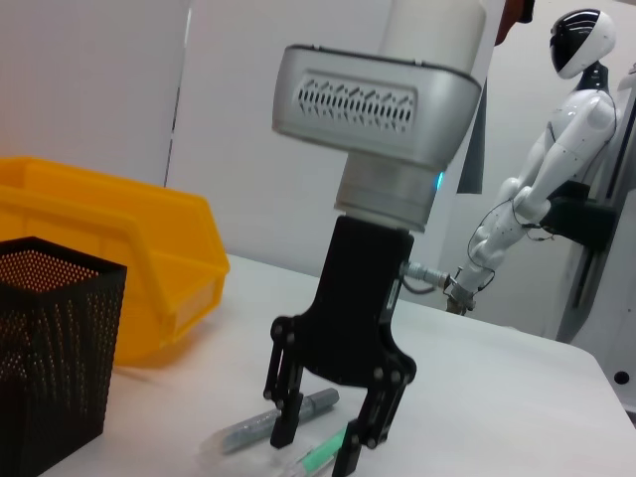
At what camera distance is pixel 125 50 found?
0.701 m

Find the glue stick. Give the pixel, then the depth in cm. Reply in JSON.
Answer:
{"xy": [250, 431], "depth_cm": 39.6}

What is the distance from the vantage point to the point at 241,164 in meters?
0.841

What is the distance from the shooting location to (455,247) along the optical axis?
2523mm

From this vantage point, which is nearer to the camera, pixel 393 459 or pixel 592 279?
pixel 393 459

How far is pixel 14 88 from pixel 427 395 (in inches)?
19.33

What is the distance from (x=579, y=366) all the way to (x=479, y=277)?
1279 millimetres

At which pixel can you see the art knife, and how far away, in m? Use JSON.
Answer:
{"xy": [320, 457], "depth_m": 0.379}

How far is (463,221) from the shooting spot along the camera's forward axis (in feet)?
8.199

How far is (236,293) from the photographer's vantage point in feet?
2.277

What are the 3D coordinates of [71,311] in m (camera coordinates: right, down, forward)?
(-0.124, 0.037, 0.315)

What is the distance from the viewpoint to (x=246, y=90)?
2.694 feet

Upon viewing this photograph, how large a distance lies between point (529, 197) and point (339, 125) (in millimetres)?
1660

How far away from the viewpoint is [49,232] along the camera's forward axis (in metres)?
0.444

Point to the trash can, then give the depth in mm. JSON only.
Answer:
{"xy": [119, 234], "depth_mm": 432}

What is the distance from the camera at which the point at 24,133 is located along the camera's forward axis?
24.73 inches

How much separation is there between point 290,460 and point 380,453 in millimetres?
68

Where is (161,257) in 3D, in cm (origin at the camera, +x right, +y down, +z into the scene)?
(-13.9, 1.6, 56.4)

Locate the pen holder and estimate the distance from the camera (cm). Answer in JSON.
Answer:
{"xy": [50, 348], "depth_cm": 30.9}

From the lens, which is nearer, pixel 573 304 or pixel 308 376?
pixel 308 376
